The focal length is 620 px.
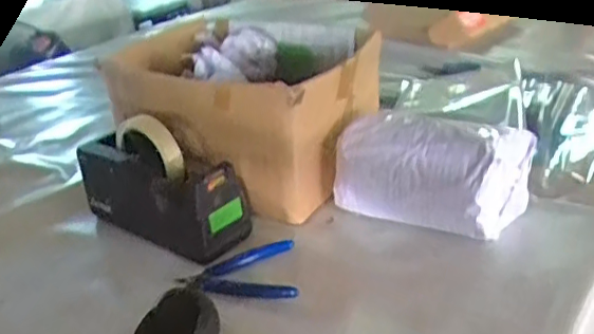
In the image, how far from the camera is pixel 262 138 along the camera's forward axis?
63.7cm

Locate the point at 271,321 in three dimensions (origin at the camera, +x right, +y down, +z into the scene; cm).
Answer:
(-2.3, 13.6, 54.9)

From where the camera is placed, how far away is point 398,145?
62.7 centimetres

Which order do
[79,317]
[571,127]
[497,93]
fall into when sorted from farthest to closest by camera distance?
1. [497,93]
2. [571,127]
3. [79,317]

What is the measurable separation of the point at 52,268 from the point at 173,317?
20.3cm

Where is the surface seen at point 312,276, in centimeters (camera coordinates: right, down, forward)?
(1.5, 10.4, 59.2)

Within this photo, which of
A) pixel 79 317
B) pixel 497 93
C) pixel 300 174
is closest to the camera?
pixel 79 317

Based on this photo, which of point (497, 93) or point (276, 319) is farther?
point (497, 93)

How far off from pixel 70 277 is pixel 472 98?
1.875 feet

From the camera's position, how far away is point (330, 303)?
56.4cm

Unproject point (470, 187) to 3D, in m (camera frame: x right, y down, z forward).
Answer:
(0.162, 0.019, 0.581)

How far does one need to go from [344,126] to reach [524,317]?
0.914 feet

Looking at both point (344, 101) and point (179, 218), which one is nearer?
point (179, 218)

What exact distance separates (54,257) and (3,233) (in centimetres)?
7.2

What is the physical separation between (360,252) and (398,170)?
0.089 metres

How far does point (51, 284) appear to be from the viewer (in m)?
0.622

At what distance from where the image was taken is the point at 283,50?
860mm

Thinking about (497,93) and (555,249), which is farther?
(497,93)

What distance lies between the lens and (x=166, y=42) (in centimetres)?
79.5

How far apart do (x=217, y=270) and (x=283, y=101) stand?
0.175 m

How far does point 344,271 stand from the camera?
595 millimetres

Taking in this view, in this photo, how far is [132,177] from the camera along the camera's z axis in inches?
25.59

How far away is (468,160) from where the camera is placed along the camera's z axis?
1.934 feet
